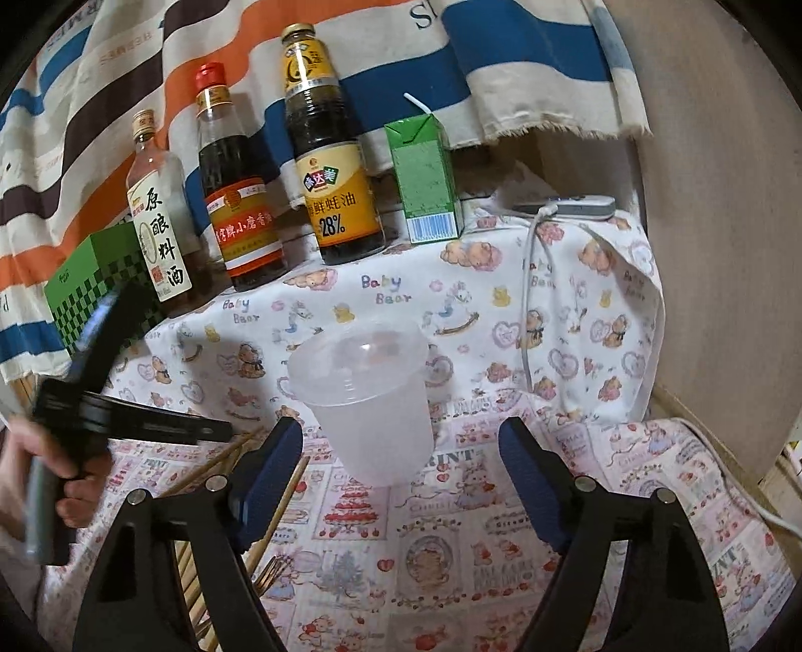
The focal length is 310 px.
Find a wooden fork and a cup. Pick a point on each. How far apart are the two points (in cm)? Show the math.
Wooden fork: pixel (270, 572), depth ≈ 15.1 cm
Cup: pixel (371, 401), depth ≈ 17.2 cm
Gap in the image plane ≈ 14.3 cm
Depth gap = 17.2 − 15.1 = 2.1 cm
Straight-line distance = √(gap in the image plane² + depth gap²) = √(14.3² + 2.1²) = 14.5 cm
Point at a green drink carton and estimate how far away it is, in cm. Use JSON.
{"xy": [426, 181], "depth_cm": 22.0}
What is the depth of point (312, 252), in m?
0.34
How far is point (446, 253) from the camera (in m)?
0.23
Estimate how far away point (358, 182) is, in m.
0.23
